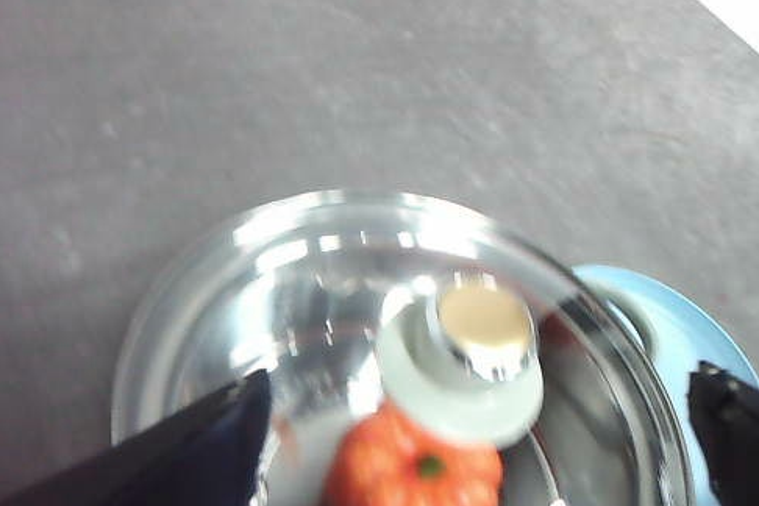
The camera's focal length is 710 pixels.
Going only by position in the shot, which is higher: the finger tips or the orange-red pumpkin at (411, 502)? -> the finger tips
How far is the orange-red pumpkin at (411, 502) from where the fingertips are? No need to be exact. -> ~19 centimeters
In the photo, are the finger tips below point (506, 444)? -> no
